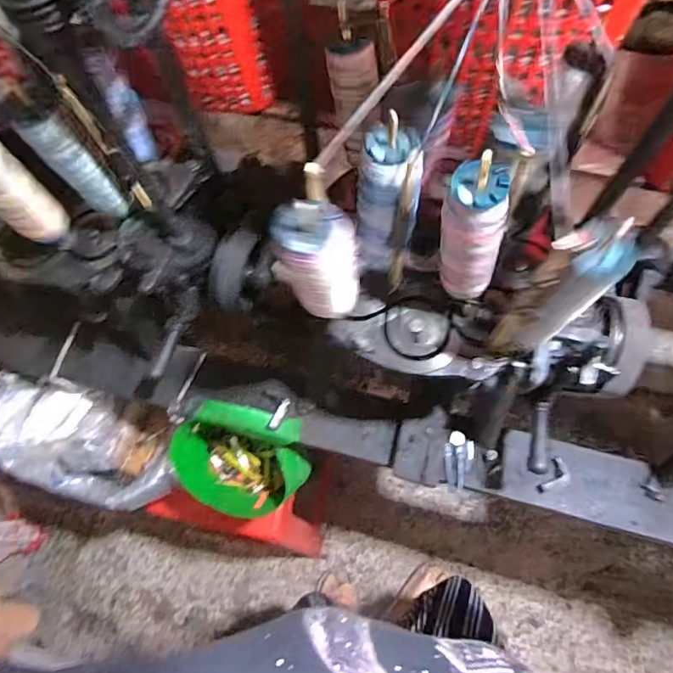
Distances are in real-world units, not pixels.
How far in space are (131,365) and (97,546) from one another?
29.08 inches

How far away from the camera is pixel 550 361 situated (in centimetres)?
51.5

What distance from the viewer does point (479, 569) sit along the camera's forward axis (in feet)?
3.981

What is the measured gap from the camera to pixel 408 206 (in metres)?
0.419

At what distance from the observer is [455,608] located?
0.690m

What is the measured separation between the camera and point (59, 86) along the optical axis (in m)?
0.441

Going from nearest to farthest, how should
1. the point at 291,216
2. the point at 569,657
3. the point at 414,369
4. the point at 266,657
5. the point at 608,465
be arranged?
1. the point at 266,657
2. the point at 291,216
3. the point at 414,369
4. the point at 608,465
5. the point at 569,657

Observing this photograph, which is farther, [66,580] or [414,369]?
[66,580]

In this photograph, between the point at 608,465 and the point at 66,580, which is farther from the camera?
the point at 66,580

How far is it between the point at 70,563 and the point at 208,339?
88.2cm

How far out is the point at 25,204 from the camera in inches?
20.61

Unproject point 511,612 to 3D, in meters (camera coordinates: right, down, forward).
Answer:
(0.420, 0.661, 1.161)

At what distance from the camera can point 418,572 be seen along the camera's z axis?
1204 mm

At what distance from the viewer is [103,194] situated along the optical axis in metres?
0.543

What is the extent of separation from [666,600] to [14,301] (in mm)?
1514

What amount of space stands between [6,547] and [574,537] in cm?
136.4

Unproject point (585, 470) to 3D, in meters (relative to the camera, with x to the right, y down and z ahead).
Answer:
(0.344, 0.185, 0.666)

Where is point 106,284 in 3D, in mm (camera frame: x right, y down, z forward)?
(-269, -61, 571)

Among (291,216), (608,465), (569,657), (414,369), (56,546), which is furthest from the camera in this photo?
(56,546)

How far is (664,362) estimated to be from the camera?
4.302 feet

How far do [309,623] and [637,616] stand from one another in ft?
3.934

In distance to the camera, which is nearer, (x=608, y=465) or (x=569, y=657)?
(x=608, y=465)

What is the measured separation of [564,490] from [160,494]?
1.985 feet
